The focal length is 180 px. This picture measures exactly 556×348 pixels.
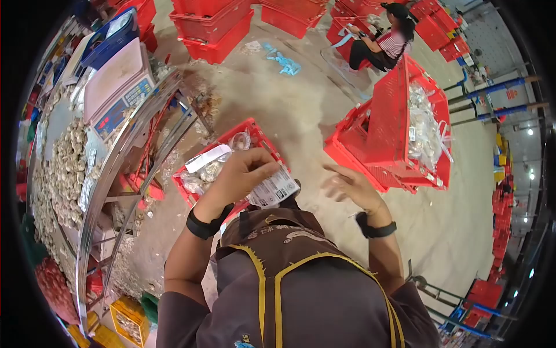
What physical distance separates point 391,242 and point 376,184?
1.042 meters

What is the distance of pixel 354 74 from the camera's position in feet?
5.419

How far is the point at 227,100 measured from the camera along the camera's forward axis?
1.331m

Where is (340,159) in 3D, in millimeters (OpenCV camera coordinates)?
(396, -117, 1300)

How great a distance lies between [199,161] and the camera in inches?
37.81

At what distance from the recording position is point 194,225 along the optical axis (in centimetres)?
25.8

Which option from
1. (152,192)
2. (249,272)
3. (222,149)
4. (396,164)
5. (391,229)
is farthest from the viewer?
(152,192)

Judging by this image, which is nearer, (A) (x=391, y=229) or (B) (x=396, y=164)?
(A) (x=391, y=229)

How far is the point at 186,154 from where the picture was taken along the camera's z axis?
4.051 feet

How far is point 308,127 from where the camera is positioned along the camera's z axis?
1510 mm

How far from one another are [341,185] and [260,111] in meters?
1.279

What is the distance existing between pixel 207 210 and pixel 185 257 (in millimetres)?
106

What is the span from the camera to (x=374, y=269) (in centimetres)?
35.1

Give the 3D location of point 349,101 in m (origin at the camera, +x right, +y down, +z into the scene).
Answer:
(0.624, -0.746, 1.621)

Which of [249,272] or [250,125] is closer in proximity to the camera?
[249,272]

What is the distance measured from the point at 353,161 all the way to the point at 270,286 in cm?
119.0

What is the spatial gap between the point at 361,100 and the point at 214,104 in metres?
1.469

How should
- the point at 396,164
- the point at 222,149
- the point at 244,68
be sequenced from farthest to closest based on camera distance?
the point at 244,68 → the point at 222,149 → the point at 396,164

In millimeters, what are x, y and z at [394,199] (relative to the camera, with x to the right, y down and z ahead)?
(1194, 277, 1725)

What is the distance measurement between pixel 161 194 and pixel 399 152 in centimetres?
158.6

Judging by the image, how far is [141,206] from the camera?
111.6 cm

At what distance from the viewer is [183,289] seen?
0.227 meters
